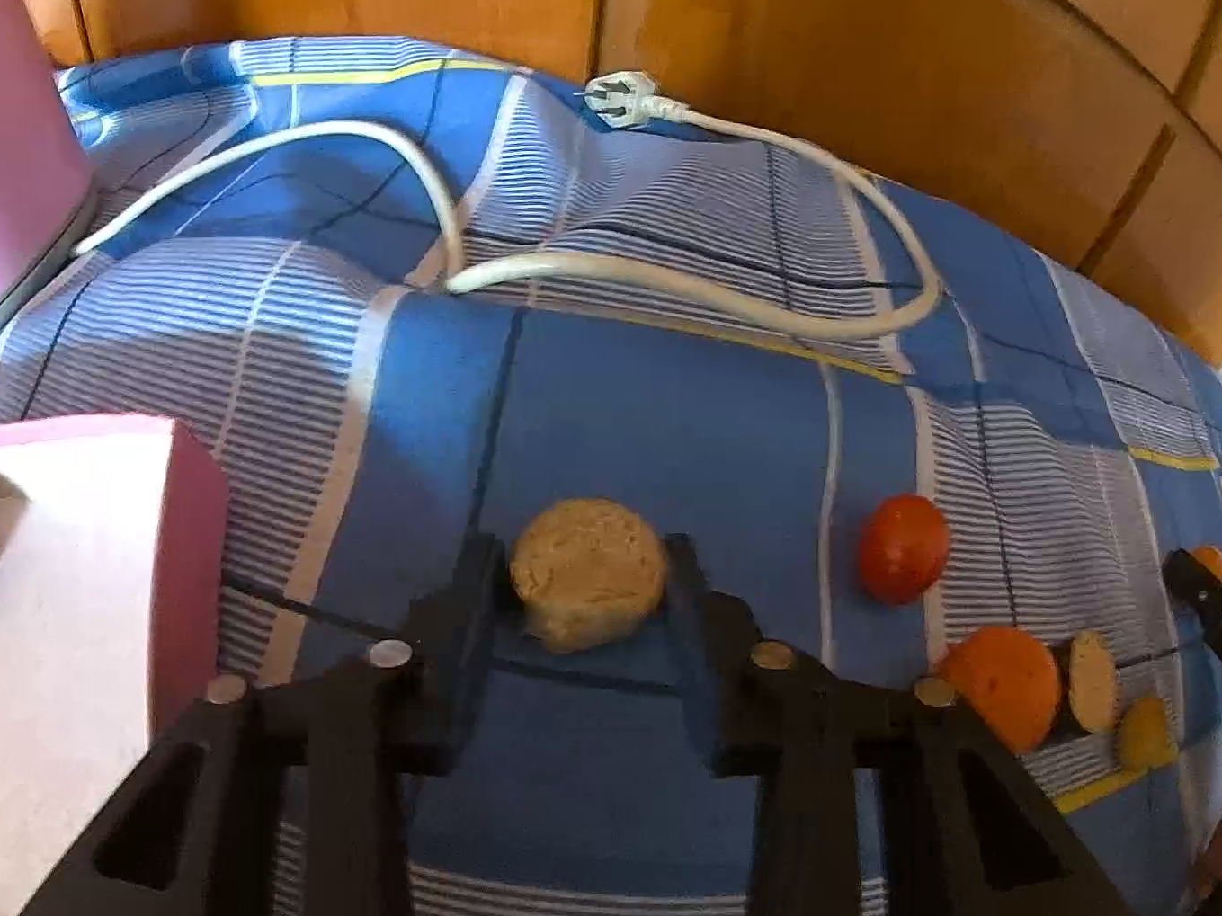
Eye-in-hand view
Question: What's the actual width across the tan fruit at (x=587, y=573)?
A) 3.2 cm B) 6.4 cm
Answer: A

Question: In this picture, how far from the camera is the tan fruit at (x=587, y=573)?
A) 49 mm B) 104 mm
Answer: B

